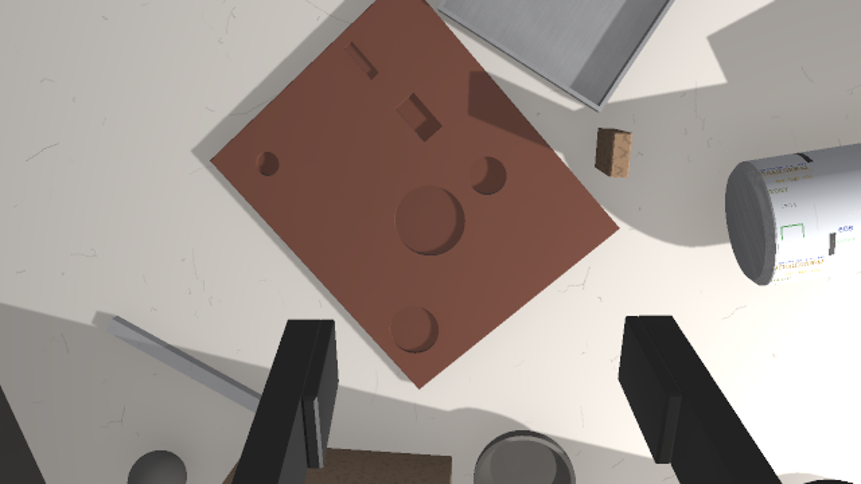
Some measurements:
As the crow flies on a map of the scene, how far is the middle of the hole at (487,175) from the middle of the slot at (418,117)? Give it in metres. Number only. 0.057
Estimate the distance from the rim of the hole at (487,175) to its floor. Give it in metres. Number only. 0.008
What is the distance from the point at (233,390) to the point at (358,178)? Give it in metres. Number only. 0.178
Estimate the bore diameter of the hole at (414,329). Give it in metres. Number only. 0.033
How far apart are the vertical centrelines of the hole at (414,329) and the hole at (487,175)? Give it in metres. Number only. 0.115
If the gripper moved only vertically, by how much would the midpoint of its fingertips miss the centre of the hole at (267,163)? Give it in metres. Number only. 0.145
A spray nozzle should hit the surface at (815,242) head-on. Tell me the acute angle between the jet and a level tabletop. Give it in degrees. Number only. 78
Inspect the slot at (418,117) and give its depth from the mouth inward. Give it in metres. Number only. 0.007
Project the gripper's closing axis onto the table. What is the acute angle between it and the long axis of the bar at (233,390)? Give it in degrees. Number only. 29
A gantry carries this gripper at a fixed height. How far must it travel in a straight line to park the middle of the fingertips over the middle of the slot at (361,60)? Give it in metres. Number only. 0.107
